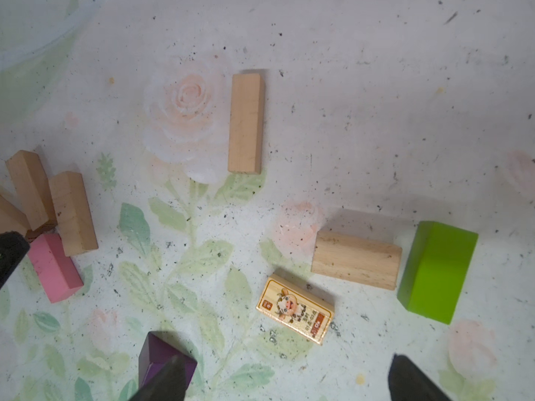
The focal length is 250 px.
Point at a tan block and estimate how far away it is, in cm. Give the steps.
Position in the image: (357, 260)
Edge pixels: (314, 251), (398, 268)
Apparent size = √((398 − 314)² + (268 − 251)²) = 86 px
Actual size ≈ 5.9 cm
Distance from the camera = focal length × actual size / apparent size = 250 × 5.9 / 86 = 17.2 cm
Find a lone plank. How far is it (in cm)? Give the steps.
Position in the image: (246, 123)
Edge pixels: (230, 120), (263, 122)
Apparent size = √((263 − 230)² + (122 − 120)²) = 33 px
Actual size ≈ 2.8 cm
Distance from the camera = focal length × actual size / apparent size = 250 × 2.8 / 33 = 21.2 cm
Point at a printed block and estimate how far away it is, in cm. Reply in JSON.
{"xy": [295, 314], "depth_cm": 20.2}
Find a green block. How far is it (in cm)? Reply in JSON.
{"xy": [438, 271], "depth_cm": 16.8}
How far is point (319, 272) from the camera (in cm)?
18.3
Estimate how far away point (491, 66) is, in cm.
18.4
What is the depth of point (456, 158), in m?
0.19
